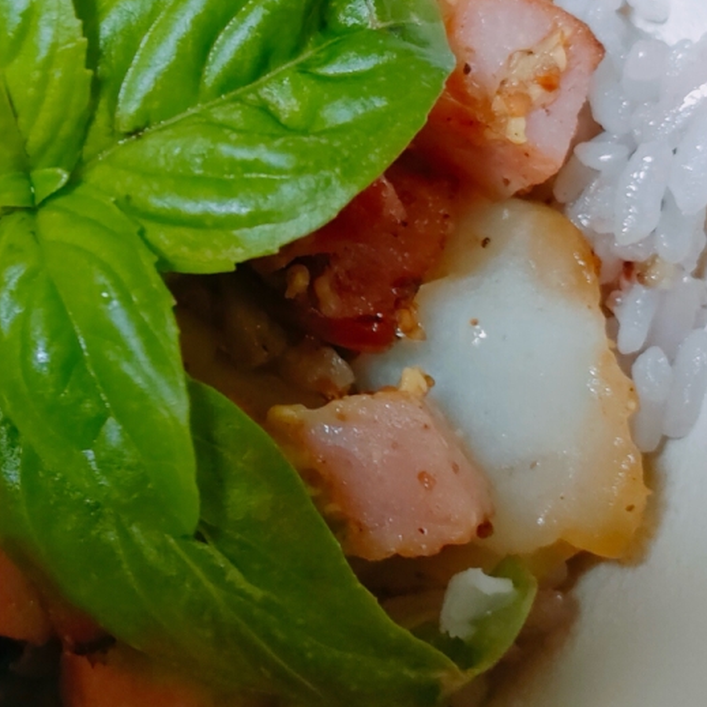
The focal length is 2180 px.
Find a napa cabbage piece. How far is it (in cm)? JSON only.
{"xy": [527, 380], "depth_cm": 20.2}
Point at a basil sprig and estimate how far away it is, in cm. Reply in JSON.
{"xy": [108, 198], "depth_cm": 17.7}
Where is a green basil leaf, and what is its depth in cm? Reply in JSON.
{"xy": [211, 574], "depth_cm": 17.4}
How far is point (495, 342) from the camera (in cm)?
20.3
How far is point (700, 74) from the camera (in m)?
0.214
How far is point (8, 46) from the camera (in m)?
0.179
